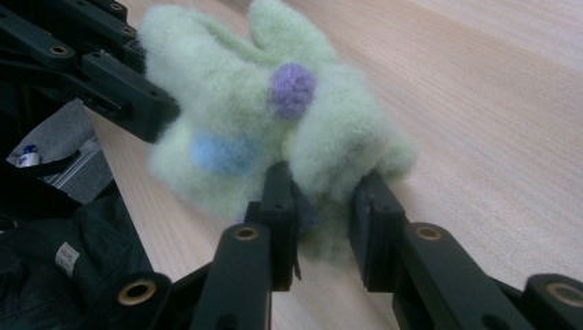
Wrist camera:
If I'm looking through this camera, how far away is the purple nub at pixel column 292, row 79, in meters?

0.087 m

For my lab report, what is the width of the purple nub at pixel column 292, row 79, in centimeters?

1.2 cm

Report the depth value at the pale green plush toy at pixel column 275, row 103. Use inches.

3.4 in

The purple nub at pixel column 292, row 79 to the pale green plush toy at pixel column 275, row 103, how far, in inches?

0.3 in

